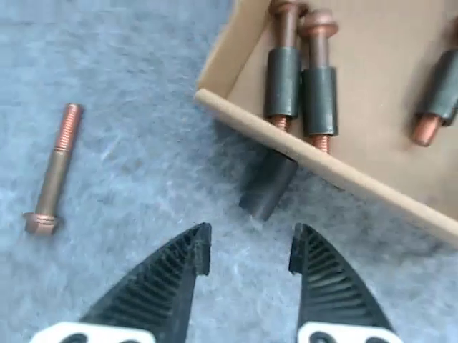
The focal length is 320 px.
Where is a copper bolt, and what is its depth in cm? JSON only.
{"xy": [41, 221], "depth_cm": 17.6}
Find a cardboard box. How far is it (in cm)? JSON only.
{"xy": [387, 46], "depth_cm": 17.8}
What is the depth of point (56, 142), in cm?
18.2
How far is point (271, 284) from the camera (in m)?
0.178
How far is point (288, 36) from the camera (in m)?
0.167
